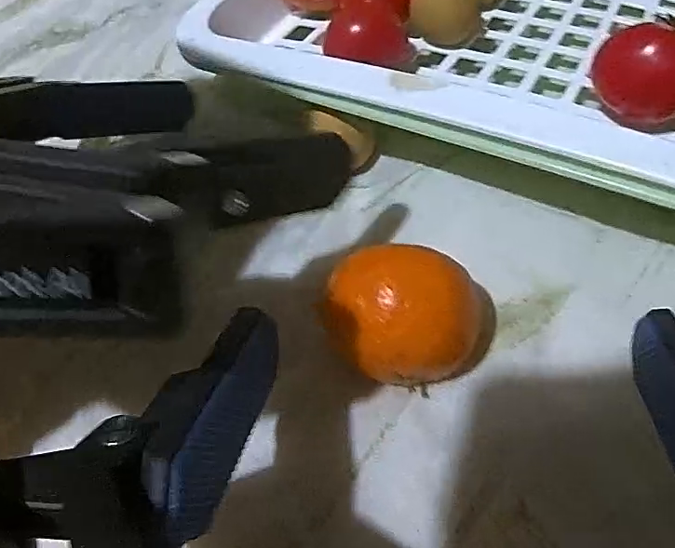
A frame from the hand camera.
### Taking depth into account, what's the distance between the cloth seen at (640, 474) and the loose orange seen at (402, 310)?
I'd say 6.9 cm.

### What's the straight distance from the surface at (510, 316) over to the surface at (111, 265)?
Close to 10.3 cm.

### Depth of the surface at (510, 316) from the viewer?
It's 14.7 cm away.

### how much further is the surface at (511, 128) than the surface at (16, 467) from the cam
Around 6.0 cm deeper.

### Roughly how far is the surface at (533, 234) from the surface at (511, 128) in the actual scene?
Approximately 3.6 cm.

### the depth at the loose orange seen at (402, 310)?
I'd estimate 12.6 cm.

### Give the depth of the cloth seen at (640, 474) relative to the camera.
11.6 cm from the camera.

